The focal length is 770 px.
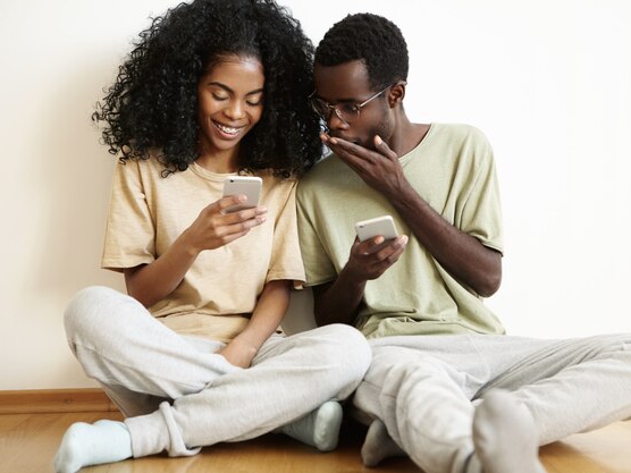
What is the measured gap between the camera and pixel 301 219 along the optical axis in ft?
6.47

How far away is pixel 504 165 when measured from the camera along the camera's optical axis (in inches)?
84.4

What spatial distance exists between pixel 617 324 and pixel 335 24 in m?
1.14

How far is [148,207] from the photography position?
1.87 m

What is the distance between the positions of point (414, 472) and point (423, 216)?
0.62 metres

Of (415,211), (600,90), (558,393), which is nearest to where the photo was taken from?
(558,393)

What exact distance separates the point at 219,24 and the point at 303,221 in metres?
0.53

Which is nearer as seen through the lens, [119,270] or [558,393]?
[558,393]

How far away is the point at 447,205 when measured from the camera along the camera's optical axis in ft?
6.18

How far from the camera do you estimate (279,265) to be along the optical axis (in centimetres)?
189

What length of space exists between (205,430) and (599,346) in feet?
2.60

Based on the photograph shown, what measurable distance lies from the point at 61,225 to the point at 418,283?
95 centimetres

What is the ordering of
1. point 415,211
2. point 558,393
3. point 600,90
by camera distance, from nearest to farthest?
1. point 558,393
2. point 415,211
3. point 600,90

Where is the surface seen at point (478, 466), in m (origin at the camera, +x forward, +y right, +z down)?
(1.07, 0.23, 0.32)

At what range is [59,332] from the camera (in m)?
2.04

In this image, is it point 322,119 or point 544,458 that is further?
point 322,119

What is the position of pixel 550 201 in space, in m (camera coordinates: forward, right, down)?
(2.15, 0.66, -0.10)

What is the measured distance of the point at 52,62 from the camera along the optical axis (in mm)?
2025

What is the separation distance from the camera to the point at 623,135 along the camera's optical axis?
2.16 meters

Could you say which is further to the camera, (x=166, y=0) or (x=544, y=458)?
(x=166, y=0)

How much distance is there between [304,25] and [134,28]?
455mm

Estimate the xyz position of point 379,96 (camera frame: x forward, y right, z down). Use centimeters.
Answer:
(182, 15, -33)

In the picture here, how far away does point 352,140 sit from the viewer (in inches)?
72.0
